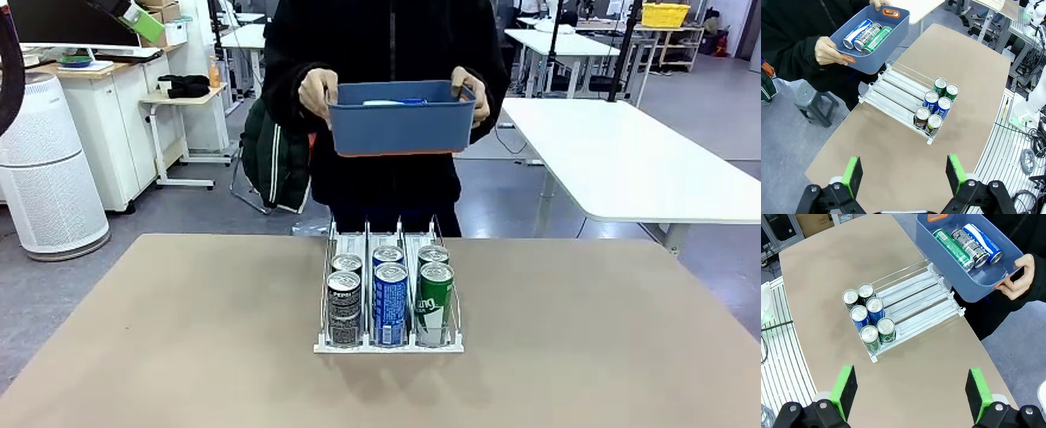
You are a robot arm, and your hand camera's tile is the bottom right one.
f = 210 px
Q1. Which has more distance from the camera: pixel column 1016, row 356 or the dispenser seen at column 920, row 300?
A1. pixel column 1016, row 356

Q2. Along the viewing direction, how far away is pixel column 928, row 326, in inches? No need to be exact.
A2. ~29 in

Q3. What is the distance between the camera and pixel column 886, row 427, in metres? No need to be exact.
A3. ~0.61 m

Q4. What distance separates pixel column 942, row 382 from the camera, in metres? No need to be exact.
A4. ~0.67 m

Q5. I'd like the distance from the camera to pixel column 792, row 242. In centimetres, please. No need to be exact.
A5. ~182 cm

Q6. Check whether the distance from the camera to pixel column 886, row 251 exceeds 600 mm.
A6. yes

